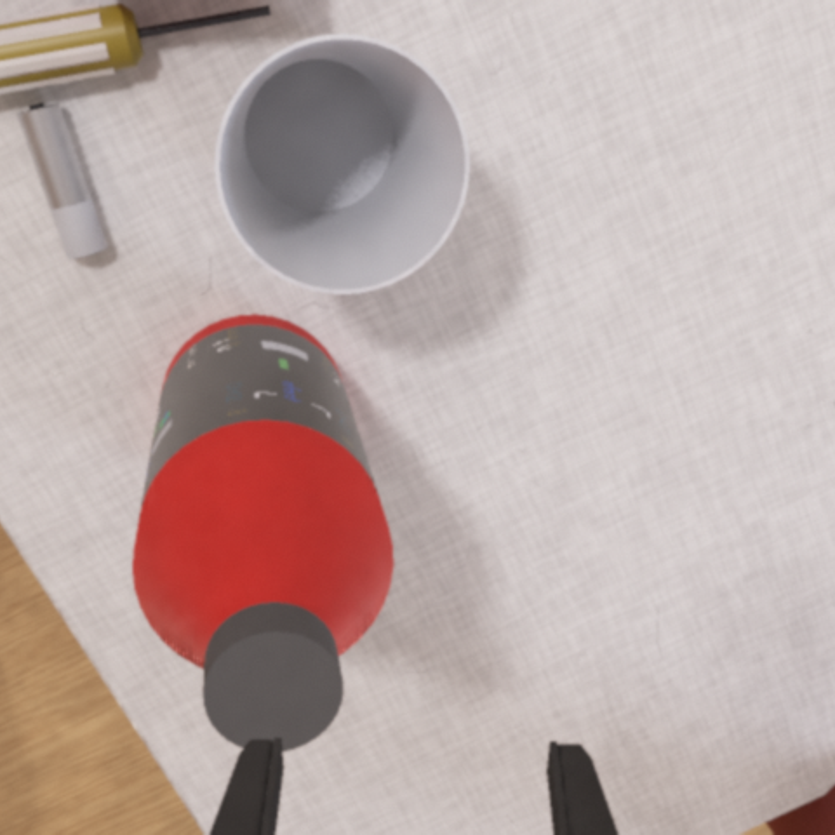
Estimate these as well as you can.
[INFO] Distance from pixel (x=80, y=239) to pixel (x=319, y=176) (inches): 3.3
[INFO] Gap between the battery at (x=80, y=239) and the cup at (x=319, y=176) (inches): 2.1
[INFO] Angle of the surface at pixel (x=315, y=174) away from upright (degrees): 90
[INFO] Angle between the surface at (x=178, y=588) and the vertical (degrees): 28
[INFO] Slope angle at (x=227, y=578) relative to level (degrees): 61
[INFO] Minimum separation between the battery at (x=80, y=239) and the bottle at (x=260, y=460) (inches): 1.7
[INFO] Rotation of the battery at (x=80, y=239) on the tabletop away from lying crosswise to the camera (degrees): 77
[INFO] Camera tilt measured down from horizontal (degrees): 69
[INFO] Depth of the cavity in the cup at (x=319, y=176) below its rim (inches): 3.5
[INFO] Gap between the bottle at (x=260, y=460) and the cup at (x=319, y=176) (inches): 1.2
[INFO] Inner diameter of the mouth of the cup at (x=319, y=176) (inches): 2.7
